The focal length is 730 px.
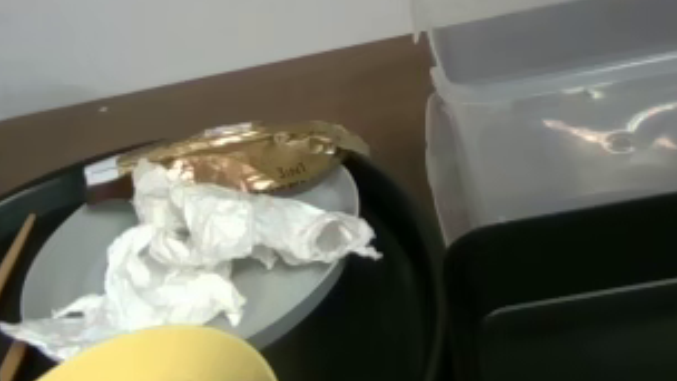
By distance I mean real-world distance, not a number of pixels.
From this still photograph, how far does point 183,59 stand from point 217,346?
0.387 metres

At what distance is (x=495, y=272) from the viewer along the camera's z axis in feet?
1.055

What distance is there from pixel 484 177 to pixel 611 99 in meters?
0.065

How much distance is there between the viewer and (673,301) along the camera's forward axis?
1.029ft

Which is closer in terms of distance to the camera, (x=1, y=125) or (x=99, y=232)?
(x=99, y=232)

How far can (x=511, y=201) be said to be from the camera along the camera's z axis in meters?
0.336

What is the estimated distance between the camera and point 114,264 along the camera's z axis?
1.265 feet

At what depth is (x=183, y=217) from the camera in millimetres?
378

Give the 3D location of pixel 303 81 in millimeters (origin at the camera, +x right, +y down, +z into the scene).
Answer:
(-28, -89, 580)

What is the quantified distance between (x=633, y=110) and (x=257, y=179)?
200 millimetres

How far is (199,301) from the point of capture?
0.361 m

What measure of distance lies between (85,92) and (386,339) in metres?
0.429

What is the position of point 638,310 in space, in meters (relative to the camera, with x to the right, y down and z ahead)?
(0.128, 0.051, 0.314)

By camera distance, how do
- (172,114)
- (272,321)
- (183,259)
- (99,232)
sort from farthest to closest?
(172,114), (99,232), (183,259), (272,321)

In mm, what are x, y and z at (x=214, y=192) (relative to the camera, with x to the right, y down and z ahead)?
(-64, 1, 377)

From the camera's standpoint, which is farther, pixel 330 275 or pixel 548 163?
pixel 330 275

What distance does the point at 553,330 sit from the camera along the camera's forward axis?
1.037ft

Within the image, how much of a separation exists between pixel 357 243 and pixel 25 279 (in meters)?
0.185

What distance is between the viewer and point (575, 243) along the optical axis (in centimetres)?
31.4

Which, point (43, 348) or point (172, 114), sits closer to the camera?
point (43, 348)

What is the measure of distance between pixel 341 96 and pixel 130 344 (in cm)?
29.1

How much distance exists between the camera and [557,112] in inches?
11.63

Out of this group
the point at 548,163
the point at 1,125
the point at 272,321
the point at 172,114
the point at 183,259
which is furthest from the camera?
the point at 1,125
